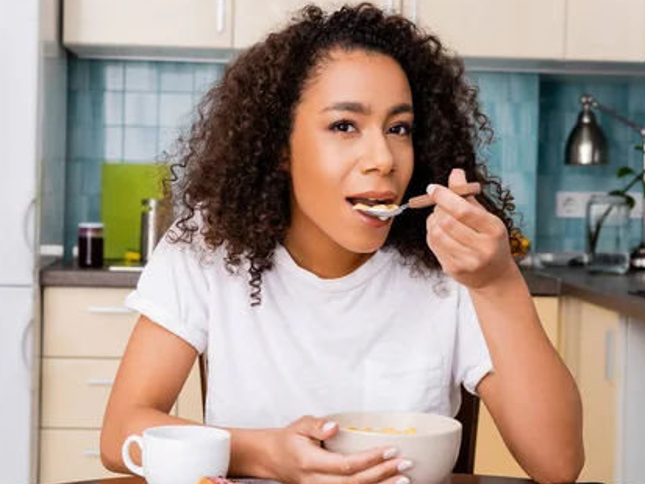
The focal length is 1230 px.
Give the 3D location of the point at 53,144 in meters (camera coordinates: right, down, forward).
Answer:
(-0.75, -0.27, 3.48)

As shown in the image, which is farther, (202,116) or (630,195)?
(630,195)

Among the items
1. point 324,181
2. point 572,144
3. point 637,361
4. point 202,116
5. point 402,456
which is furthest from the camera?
point 572,144

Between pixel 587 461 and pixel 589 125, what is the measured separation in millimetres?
1091

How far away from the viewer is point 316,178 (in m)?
1.58

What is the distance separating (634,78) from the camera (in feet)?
12.7

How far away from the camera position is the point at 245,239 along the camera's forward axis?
1657mm

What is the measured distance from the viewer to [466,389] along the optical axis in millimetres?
1639

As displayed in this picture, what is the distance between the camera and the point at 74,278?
3219 millimetres

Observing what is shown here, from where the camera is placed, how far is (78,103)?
379 cm

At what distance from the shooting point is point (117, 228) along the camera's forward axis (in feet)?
12.4

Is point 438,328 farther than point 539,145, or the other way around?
point 539,145

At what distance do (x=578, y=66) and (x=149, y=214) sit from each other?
1361mm

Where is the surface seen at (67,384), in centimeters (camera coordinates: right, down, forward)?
(-67, 37, 325)

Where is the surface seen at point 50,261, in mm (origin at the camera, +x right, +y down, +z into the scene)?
(-751, 54, 3422)

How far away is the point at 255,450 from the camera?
50.4 inches

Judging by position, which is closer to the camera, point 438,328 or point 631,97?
point 438,328

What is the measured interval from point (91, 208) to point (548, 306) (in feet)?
4.73

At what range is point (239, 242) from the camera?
1.65 metres

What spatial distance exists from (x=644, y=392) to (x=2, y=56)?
1809 millimetres

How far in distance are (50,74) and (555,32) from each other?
1.43 m

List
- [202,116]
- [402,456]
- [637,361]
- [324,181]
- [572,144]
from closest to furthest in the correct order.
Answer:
1. [402,456]
2. [324,181]
3. [202,116]
4. [637,361]
5. [572,144]

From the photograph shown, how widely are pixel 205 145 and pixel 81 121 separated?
2104 millimetres
